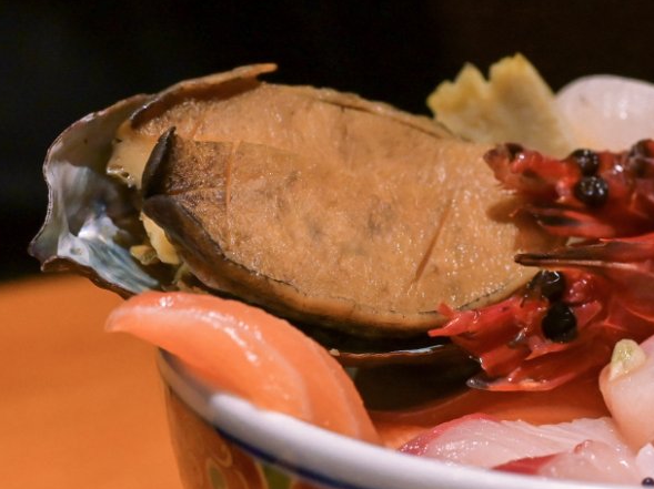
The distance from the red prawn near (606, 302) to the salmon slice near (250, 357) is 0.071 m.
